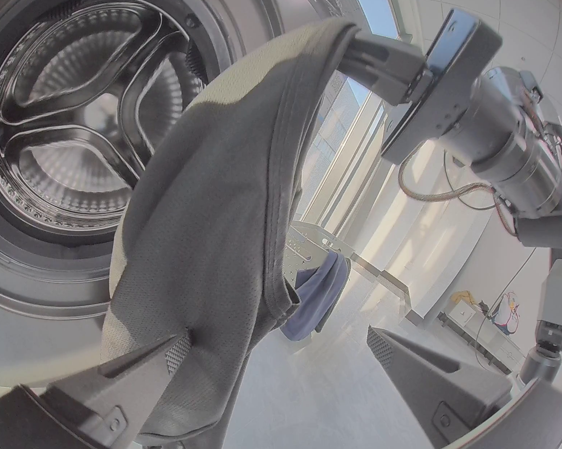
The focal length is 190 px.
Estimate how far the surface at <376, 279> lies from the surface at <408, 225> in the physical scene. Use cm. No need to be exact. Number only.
77

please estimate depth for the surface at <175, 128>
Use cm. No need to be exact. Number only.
9

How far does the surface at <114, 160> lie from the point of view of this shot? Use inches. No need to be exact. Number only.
13

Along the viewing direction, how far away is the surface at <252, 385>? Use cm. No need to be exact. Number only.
39

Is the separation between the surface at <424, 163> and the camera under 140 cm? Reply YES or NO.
NO.

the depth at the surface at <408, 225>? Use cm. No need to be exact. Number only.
201

